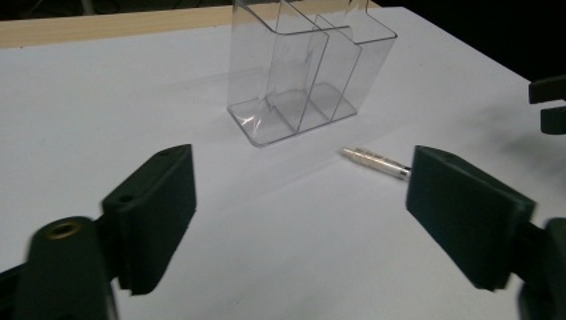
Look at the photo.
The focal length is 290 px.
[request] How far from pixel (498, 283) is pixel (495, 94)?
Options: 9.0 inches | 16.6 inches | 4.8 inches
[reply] 16.6 inches
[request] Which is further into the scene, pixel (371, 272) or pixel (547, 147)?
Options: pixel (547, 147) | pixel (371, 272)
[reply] pixel (547, 147)
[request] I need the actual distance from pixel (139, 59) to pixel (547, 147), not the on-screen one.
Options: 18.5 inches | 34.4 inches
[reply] 18.5 inches
